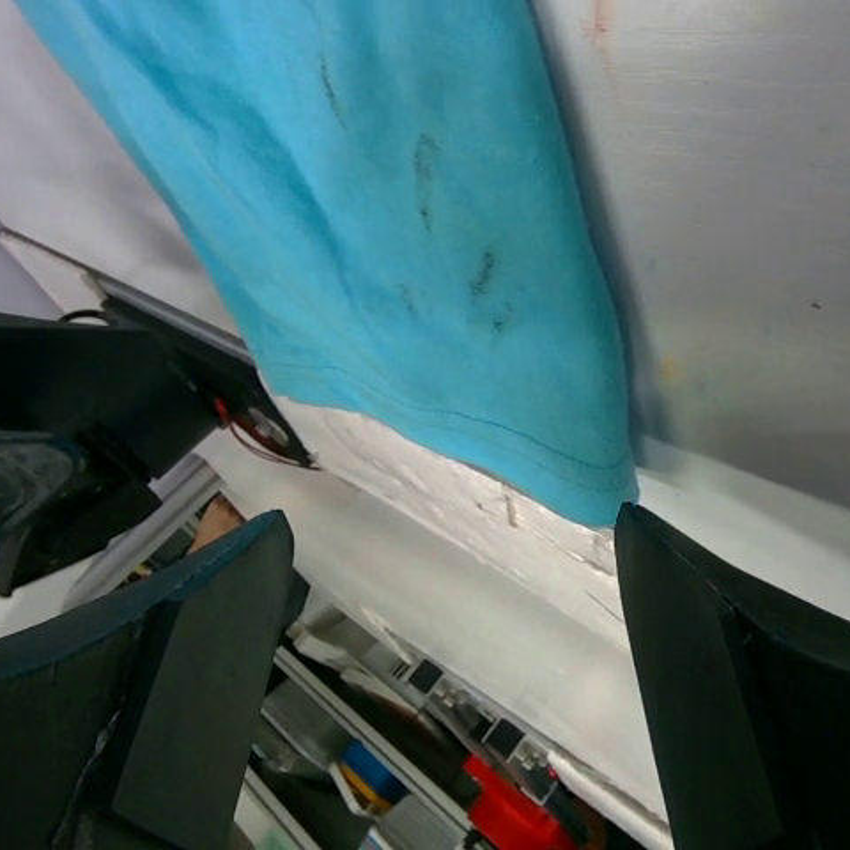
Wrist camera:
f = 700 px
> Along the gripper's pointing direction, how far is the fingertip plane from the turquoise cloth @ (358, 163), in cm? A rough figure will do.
About 6 centimetres along the axis.
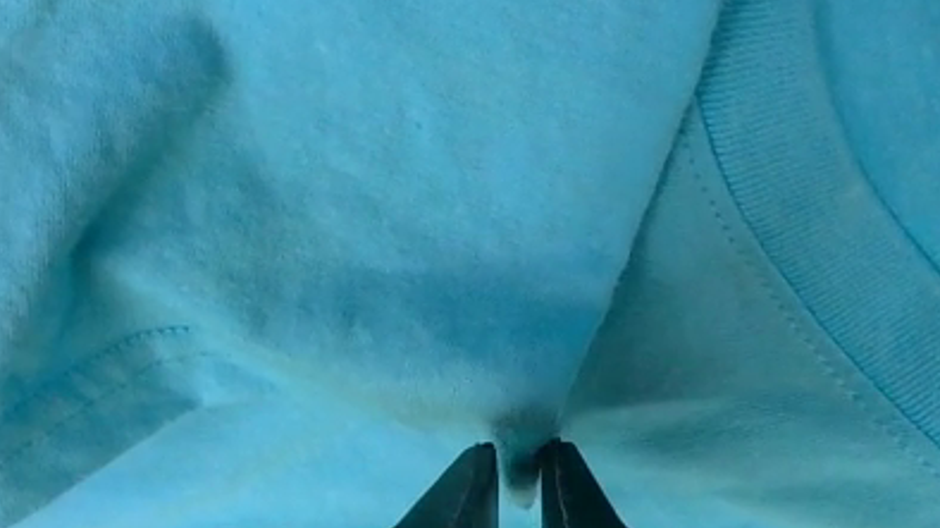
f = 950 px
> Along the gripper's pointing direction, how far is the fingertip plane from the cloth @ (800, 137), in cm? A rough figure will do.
About 1 centimetre along the axis.
